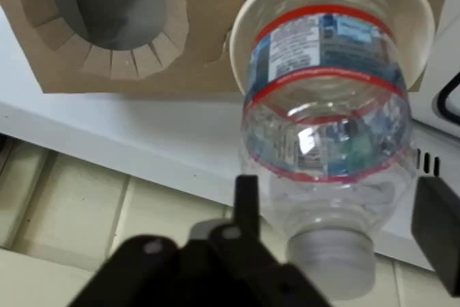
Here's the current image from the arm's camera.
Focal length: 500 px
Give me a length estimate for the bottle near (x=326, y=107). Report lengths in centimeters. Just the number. 10.6
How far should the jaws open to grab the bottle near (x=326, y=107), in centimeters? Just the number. 5.9
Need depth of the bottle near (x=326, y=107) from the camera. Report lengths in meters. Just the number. 0.170
